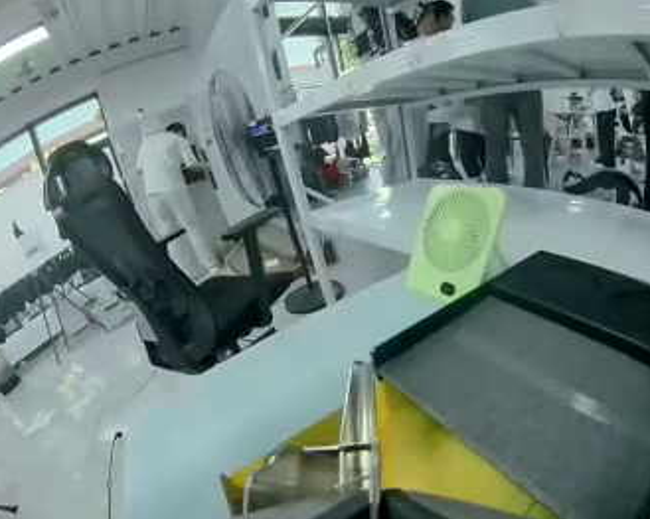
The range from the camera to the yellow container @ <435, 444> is 191 mm.
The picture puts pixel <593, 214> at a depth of 626 mm.
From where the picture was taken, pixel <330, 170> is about 4539 mm away.
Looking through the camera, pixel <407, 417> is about 223 mm away.
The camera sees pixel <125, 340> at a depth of 2363 mm.
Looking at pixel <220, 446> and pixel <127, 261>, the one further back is pixel <127, 261>.
